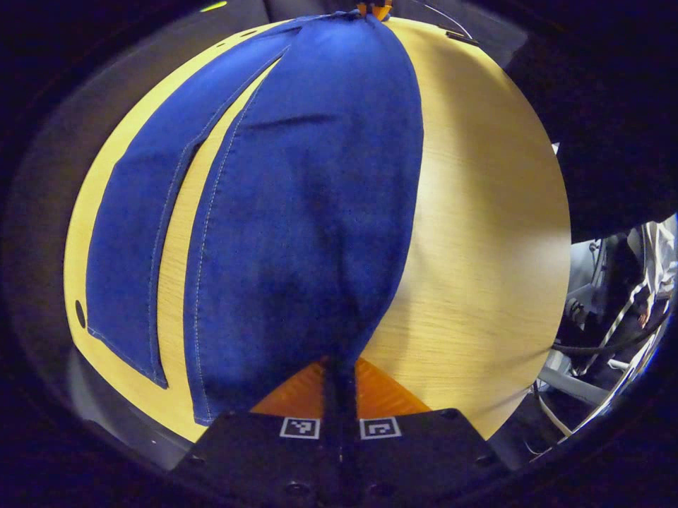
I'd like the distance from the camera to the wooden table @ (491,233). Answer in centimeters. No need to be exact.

15 cm

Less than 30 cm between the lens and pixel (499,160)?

yes

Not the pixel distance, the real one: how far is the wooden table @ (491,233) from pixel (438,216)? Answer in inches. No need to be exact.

2 in

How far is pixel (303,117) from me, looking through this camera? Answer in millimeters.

169 mm

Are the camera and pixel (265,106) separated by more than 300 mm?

no

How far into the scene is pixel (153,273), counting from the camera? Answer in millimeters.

166 mm

